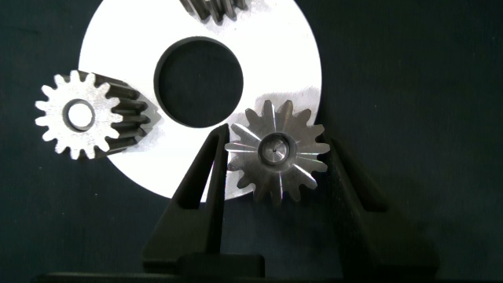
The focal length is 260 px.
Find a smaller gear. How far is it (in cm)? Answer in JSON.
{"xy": [93, 119], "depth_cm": 12.1}
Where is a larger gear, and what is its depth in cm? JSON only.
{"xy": [277, 150], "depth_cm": 11.0}
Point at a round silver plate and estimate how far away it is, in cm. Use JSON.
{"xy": [137, 27], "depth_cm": 14.3}
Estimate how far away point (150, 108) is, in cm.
14.6
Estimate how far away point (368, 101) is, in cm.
15.1
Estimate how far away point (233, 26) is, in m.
0.143
